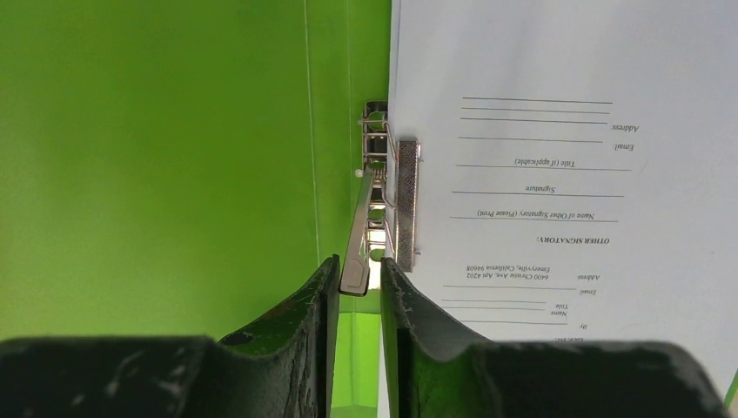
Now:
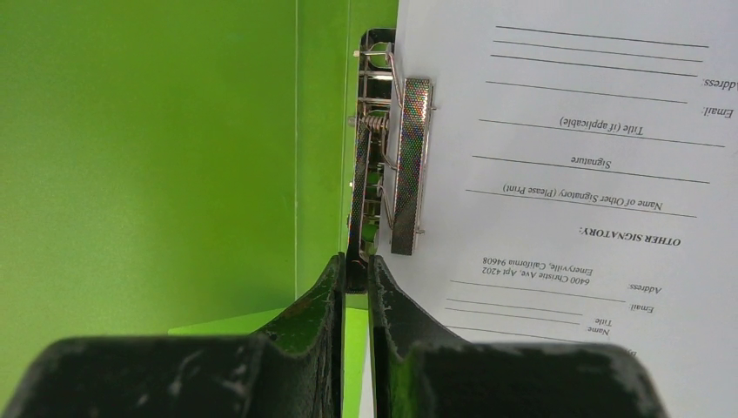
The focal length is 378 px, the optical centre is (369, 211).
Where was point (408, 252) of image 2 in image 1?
[408, 270]
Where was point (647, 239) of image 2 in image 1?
[586, 241]
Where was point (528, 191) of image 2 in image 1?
[496, 214]
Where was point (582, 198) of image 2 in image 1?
[536, 215]
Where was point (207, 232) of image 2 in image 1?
[244, 268]
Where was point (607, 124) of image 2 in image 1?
[549, 161]
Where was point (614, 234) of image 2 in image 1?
[562, 240]
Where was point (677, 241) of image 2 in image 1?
[607, 240]
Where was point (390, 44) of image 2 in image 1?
[384, 114]
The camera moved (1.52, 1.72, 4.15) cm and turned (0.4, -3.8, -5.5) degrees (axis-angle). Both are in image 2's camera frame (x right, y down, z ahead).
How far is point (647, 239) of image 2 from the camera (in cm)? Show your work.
Same point in image 1: (586, 241)
Lens distortion: small
Without the rotation = (586, 241) rotated by (-0.4, 3.8, 5.5) degrees = (617, 268)
Parallax in x = 617 - 647 = -30 px
Pixels from centre = 617 - 369 = 248 px
Depth = (focal length × move right - pixels from centre × move ahead) / parallax = (378 × 1.52 - 248 × 4.15) / (-30) = (574.56 - 1029.2) / (-30) = -454.64 / (-30) = 15.2 cm
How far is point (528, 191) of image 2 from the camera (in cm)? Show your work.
Same point in image 1: (496, 214)
Lens distortion: small
Without the rotation = (496, 214) rotated by (-0.4, 3.8, 5.5) degrees = (524, 230)
Parallax in y = 230 - 191 = 39 px
Pixels from centre = 230 - 211 = 19 px
Depth = (focal length × move down - pixels from centre × move ahead) / parallax = (378 × 1.72 - 19 × 4.15) / 39 = (650.16 - 78.85) / 39 = 571.31 / 39 = 14.6 cm
